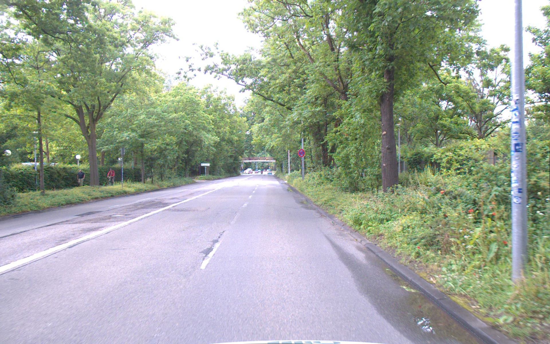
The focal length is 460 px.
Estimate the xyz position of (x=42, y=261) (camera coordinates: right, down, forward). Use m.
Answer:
(-3.97, 1.48, 7.75)

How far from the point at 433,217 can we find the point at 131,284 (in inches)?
180

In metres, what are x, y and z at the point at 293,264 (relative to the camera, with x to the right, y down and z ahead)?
(0.22, 1.47, 7.49)

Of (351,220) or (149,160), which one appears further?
(149,160)

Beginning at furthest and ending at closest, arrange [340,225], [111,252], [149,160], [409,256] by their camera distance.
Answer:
1. [149,160]
2. [340,225]
3. [111,252]
4. [409,256]

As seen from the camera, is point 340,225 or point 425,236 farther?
point 340,225

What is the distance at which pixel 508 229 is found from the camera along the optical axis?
602 centimetres

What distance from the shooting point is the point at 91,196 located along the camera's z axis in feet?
89.5

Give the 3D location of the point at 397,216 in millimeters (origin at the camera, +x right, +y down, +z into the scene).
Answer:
(2590, 1002, 10191)

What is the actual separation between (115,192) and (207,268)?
1011 inches

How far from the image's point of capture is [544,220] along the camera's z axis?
5.84 meters

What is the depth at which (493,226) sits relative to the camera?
6375 millimetres

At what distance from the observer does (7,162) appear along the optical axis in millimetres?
19422

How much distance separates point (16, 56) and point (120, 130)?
2308 cm

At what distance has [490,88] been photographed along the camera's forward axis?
94.8ft

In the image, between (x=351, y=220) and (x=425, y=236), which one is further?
(x=351, y=220)

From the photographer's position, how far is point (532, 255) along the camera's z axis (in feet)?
16.4

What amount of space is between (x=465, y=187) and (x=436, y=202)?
630mm

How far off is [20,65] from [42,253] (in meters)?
17.9

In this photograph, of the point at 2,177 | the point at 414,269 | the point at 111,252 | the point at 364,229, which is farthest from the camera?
the point at 2,177

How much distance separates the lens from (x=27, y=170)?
118ft

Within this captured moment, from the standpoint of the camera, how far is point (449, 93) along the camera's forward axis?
115 ft

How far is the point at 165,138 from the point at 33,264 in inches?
1553
